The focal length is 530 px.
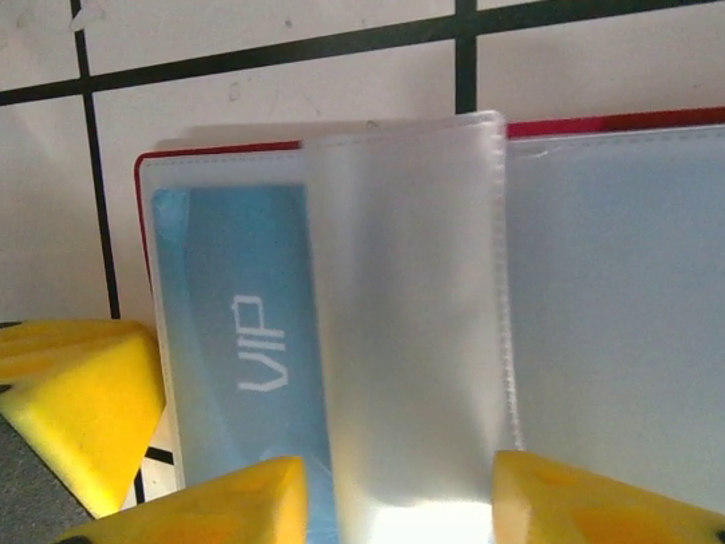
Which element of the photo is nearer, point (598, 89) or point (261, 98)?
point (598, 89)

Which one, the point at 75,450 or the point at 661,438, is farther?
the point at 75,450

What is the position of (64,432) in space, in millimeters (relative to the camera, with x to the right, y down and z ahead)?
(-57, 31, 103)

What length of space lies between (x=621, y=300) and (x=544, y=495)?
0.098 feet

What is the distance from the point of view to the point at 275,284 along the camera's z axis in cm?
10.1

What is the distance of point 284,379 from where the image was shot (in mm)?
104

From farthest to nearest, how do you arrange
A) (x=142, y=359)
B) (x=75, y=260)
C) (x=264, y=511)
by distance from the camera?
(x=75, y=260), (x=142, y=359), (x=264, y=511)

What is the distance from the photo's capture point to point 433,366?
90mm

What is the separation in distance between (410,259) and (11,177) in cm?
13.5

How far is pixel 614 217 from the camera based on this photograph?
0.246 ft

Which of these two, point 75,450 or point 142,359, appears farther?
point 142,359

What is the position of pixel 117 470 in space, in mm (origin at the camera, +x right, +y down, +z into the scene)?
(-52, 42, 112)

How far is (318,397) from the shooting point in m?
0.10

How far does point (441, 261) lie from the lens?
0.09m

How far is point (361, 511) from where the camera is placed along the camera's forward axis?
102 millimetres

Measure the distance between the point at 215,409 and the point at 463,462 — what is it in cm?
5.5

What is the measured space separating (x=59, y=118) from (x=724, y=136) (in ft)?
0.50

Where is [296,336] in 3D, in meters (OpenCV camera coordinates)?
(-0.012, 0.012, 0.101)

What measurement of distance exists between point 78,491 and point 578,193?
108 mm

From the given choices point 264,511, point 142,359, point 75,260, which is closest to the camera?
point 264,511

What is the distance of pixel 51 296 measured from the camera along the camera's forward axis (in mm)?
160

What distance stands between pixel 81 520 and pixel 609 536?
99mm

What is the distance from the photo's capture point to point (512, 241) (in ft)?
0.27
